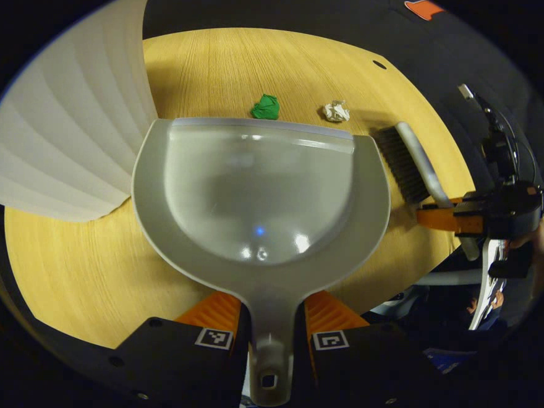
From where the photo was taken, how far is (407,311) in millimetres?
971

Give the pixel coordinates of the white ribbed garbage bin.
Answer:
[73,123]

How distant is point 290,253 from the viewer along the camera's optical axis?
148 mm

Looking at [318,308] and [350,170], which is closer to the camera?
[318,308]

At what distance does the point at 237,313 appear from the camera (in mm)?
90

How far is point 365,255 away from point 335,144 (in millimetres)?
111

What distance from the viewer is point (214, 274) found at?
0.374 ft

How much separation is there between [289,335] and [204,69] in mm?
358

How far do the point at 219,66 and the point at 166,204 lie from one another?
0.854 feet

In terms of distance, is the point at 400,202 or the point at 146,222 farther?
the point at 400,202

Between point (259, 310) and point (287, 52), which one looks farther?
point (287, 52)

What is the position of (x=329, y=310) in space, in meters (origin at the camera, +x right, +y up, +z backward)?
(0.032, -0.066, -0.090)

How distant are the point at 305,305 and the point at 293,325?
15mm

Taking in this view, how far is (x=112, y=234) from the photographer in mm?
143

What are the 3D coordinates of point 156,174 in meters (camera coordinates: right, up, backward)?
(-0.089, 0.025, -0.131)

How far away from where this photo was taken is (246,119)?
0.150 metres

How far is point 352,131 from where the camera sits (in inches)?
10.07

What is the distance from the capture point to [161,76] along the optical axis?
201 millimetres
